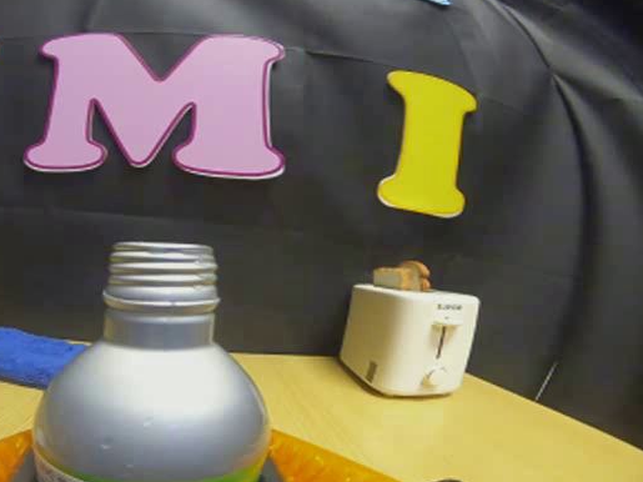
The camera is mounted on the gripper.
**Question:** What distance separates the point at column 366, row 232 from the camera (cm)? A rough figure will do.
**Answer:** 69 cm

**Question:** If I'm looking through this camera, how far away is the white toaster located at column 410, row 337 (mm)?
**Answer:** 516 mm

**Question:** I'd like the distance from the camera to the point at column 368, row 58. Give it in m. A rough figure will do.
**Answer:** 0.67 m

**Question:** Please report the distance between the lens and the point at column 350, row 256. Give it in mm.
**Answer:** 689 mm

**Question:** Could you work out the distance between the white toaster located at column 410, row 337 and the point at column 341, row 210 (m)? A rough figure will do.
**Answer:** 0.26 m

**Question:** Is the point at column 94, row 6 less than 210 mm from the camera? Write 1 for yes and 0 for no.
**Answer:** 0

